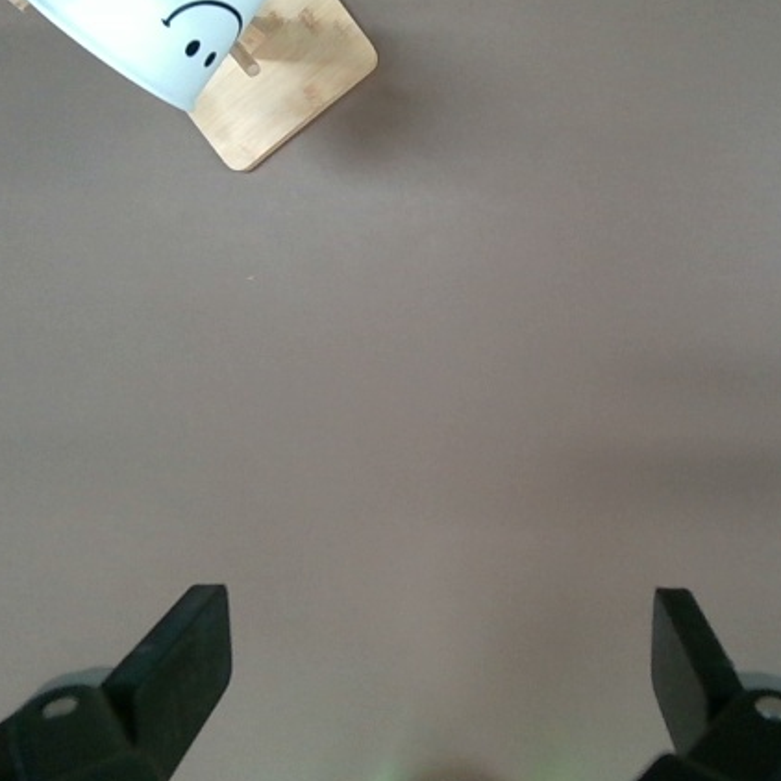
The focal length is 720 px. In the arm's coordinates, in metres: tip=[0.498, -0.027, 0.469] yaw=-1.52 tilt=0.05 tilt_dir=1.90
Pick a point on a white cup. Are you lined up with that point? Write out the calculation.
White cup: at (167, 15)
Where the gripper would land: (501, 371)
Gap right in the image ≈ -0.143 m
Gap up in the image ≈ 0.207 m
Image right, in the arm's axes = (cos(yaw), sin(yaw)) = (cos(-1.52), sin(-1.52)) = (0.051, -0.999)
Image up, in the arm's axes = (-sin(yaw), cos(yaw)) = (0.999, 0.051)
Move = gap right * image right + gap up * image up = -0.143 * (0.051, -0.999) + 0.207 * (0.999, 0.051) = (0.199, 0.153) m
Goal = tip + move = (0.498, -0.027) + (0.199, 0.153) = (0.697, 0.126) m
Distance to move = sqrt(0.199^2 + 0.153^2) = 0.251 m
Lined up (within 0.02 m)? 0.251 >= 0.02, so no
